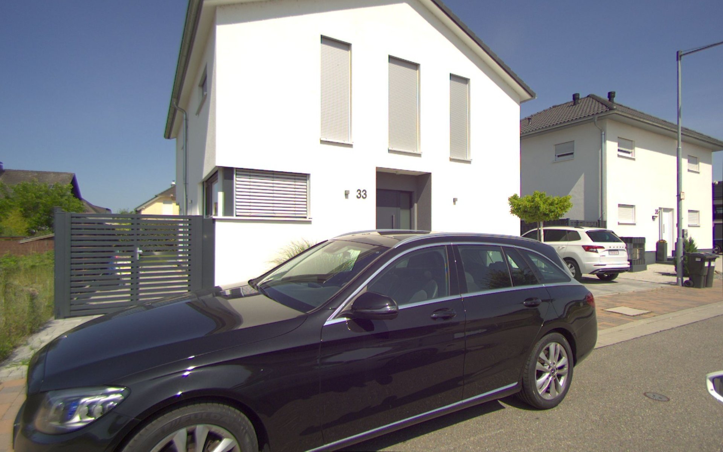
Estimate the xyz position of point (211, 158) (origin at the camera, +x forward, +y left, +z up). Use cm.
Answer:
(724, 299, 133)

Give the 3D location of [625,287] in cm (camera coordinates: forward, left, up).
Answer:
(941, -662, -143)

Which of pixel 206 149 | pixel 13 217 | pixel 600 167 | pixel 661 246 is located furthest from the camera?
pixel 13 217

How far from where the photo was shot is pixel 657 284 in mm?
10157

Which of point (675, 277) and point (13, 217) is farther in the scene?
point (13, 217)

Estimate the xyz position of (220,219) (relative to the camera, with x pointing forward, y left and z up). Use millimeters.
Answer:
(7160, 2769, 174)

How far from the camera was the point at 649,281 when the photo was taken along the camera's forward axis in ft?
35.3

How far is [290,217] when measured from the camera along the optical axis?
7857mm

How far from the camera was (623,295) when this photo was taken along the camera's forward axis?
843 centimetres

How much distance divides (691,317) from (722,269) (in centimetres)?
1084

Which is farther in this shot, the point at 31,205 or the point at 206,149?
the point at 31,205

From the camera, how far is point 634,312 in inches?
266

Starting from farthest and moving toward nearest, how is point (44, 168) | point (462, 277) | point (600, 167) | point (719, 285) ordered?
point (44, 168), point (600, 167), point (719, 285), point (462, 277)

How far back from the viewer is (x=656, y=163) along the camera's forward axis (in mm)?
17079

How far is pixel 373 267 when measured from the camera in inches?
97.2

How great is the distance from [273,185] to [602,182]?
13.4m

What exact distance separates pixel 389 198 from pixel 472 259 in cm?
555

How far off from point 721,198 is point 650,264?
55.5m

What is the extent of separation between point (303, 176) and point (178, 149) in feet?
27.8

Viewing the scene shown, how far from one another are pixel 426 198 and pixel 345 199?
251 centimetres

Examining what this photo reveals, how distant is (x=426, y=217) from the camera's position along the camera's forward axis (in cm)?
991

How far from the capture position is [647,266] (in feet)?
47.0

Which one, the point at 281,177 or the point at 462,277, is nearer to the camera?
the point at 462,277
